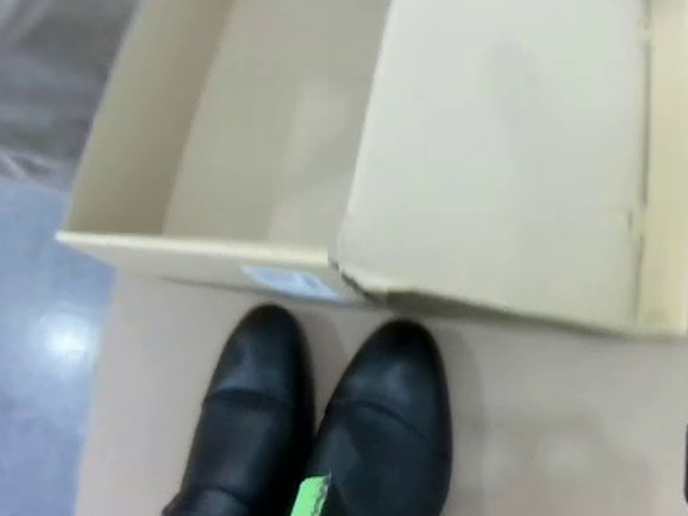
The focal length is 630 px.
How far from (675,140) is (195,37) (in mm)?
405

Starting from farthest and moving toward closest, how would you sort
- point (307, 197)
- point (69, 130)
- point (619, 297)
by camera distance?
point (69, 130), point (307, 197), point (619, 297)

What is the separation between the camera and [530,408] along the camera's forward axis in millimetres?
399

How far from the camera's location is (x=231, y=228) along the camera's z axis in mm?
501

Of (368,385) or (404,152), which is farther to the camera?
(368,385)

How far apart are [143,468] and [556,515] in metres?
0.321

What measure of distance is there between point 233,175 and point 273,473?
0.820 feet

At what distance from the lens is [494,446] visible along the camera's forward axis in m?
0.400

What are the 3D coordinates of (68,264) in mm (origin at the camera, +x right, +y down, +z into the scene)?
(-811, 9, 1721)

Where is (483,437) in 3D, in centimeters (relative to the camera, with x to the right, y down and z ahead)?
(9.3, 12.1, 40.3)

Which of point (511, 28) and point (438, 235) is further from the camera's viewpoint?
point (511, 28)

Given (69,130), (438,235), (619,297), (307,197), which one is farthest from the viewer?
(69,130)

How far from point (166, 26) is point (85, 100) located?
0.232 meters

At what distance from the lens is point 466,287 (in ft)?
1.127

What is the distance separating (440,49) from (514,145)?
7.7 centimetres

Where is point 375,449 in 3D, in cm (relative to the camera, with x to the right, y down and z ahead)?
(1.8, 11.8, 37.4)

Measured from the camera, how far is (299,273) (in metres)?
0.370

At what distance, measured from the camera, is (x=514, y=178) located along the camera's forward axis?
373 mm

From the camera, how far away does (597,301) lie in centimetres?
38.1

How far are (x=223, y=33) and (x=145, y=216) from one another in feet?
0.649

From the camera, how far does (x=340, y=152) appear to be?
1.609 ft

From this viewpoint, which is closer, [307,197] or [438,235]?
[438,235]

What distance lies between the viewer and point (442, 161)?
1.187 ft
